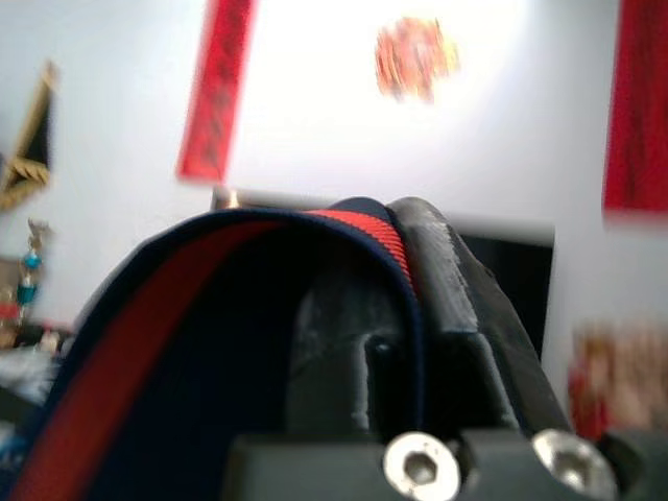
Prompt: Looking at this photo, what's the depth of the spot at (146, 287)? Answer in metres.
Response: Roughly 0.083 metres.

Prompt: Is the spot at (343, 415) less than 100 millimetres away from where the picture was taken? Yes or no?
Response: yes

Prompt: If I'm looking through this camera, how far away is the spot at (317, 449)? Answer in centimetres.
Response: Close to 6.1 centimetres.

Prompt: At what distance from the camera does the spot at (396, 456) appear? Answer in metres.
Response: The camera is 0.061 metres from the spot at (396, 456).

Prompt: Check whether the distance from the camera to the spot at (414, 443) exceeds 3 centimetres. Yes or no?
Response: yes

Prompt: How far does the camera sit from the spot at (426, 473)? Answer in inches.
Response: I'd say 2.4 inches.

